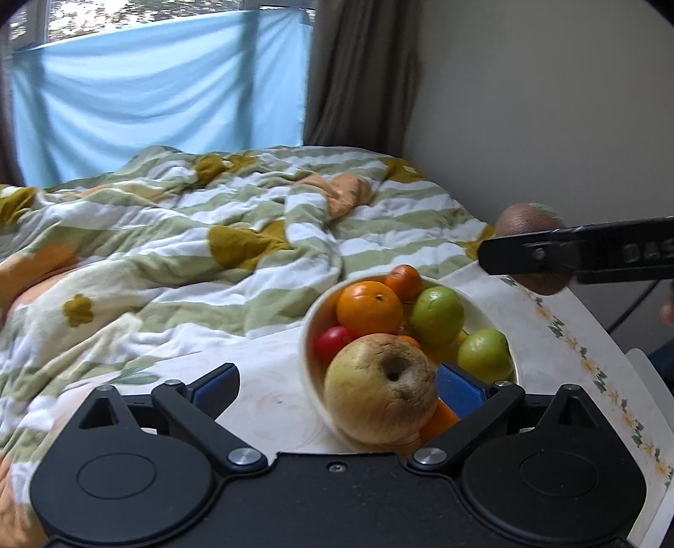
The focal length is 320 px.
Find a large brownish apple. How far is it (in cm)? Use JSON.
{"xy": [380, 394], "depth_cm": 16.7}
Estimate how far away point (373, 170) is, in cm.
95.9
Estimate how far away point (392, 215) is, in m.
0.840
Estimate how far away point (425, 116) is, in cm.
112.4
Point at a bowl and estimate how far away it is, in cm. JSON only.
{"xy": [321, 316], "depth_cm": 26.8}
